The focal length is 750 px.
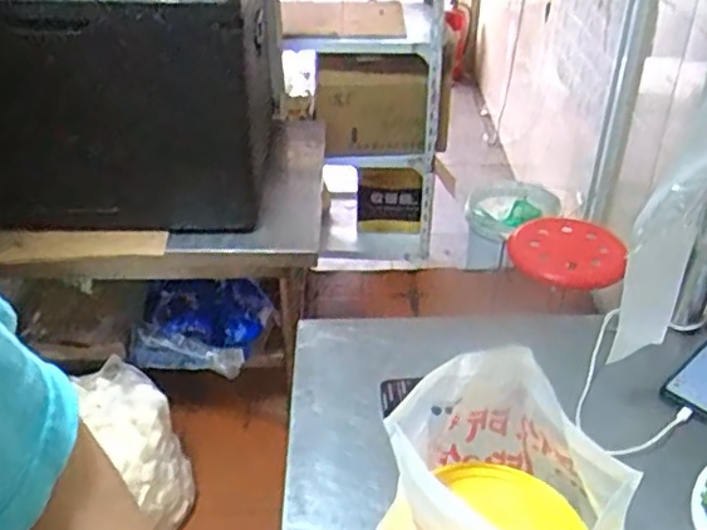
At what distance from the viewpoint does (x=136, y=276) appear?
66.76 inches

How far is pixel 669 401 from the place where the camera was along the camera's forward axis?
2.707 ft

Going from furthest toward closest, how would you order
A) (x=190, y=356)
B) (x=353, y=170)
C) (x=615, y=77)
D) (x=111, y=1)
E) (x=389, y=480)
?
1. (x=353, y=170)
2. (x=615, y=77)
3. (x=190, y=356)
4. (x=111, y=1)
5. (x=389, y=480)

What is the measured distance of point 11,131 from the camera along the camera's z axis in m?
1.616

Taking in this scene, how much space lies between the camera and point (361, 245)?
2712mm

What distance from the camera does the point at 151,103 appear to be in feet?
5.075

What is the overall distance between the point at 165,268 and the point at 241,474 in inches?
23.52

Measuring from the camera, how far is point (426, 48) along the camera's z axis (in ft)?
7.310

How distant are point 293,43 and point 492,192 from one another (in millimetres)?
918

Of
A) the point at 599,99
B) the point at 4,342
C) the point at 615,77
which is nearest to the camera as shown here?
the point at 4,342

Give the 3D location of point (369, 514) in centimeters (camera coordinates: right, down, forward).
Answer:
(1.6, 23.5, 70.9)

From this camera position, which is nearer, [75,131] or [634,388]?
[634,388]

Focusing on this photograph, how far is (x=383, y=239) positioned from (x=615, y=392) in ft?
6.271

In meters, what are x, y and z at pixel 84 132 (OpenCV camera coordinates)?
(-0.558, -0.275, 1.590)

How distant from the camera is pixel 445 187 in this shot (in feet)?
9.608

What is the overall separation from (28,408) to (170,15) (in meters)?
1.237

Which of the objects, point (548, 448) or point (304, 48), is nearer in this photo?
point (548, 448)

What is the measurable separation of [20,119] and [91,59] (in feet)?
0.729

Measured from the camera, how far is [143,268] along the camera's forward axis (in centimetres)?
168.2

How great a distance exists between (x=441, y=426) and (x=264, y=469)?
4.539 feet

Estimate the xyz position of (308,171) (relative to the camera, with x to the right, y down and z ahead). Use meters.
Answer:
(-0.131, -0.273, 2.202)

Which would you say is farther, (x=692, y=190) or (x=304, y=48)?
(x=304, y=48)

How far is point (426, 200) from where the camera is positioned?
257.2 cm
